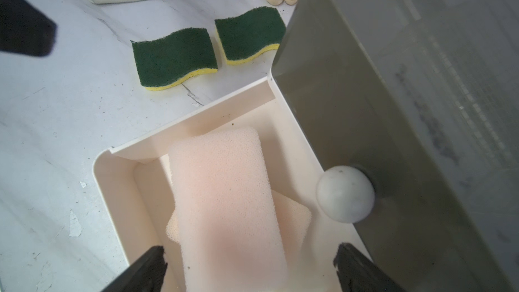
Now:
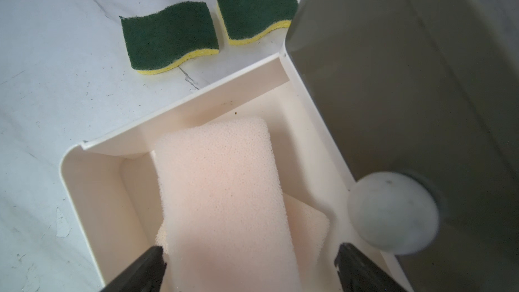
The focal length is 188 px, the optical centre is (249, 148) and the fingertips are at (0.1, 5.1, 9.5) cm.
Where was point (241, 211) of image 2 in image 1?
[237, 202]
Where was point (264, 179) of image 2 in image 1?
[256, 176]
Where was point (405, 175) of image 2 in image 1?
[354, 167]
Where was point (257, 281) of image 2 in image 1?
[250, 258]
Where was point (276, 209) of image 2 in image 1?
[266, 201]
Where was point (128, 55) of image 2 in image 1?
[138, 74]
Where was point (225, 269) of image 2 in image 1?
[225, 248]
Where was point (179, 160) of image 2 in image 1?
[188, 162]
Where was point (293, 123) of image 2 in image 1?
[281, 133]
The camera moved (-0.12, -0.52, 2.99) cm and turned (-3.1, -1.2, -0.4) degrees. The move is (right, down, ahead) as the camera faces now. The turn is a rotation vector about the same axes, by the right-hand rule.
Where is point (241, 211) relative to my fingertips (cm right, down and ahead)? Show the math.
Same point in image 1: (237, 202)
Lens distortion: small
Corrected for the turn = (237, 202) rotated by (3.1, 1.2, 0.4) degrees = (241, 191)
Disparity in y = 191 - 211 = -20 px
Pixels from centre = 191 - 148 = 43 px
Depth = (focal length * move down - pixels from centre * move ahead) / disparity = (188 * (-0.52) - 43 * 2.99) / (-20) = (-97.76 - 128.57) / (-20) = -226.33 / (-20) = 11.3 cm
Right of the camera ~ -0.5 cm
Down from the camera ~ 3.5 cm
From the fingertips = (right, down, depth) - fingertips = (-0.5, 3.5, 11.3) - (0.1, 5.1, 9.5) = (-0.6, -1.6, 1.8) cm
Between the fingers? no
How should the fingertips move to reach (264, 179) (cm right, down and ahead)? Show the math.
Same point in image 1: (256, 176)
Lens distortion: small
Corrected for the turn = (256, 176) rotated by (3.1, 1.2, 0.4) degrees = (260, 166)
Disparity in y = 166 - 179 = -13 px
Pixels from centre = 166 - 148 = 18 px
Depth = (focal length * move down - pixels from centre * move ahead) / disparity = (188 * (-0.52) - 18 * 2.99) / (-13) = (-97.76 - 53.82) / (-13) = -151.58 / (-13) = 11.7 cm
Right of the camera = (x - centre x) * depth / focal length = (264 - 249) * 11.7 / 188 = 0.9 cm
Down from the camera = (y - centre y) * depth / focal length = (179 - 148) * 11.7 / 188 = 1.9 cm
From the fingertips = (right, down, depth) - fingertips = (0.9, 1.9, 11.7) - (0.1, 5.1, 9.5) = (0.8, -3.2, 2.2) cm
Between the fingers? no
